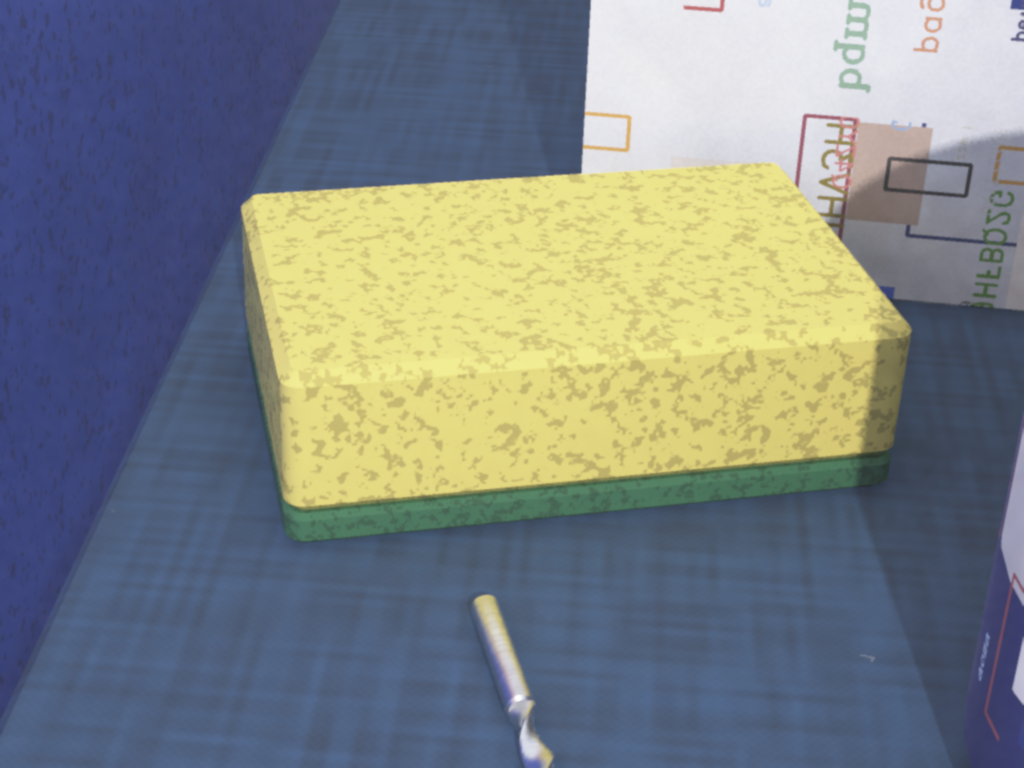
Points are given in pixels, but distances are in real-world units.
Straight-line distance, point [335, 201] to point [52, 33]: forty-two centimetres.
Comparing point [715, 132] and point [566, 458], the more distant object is point [715, 132].
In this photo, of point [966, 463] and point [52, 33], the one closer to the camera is point [966, 463].
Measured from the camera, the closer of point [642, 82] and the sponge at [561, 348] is the sponge at [561, 348].
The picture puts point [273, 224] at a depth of thirty-five centimetres.
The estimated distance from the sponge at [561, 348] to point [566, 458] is two centimetres.
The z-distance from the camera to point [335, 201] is thirty-five centimetres.
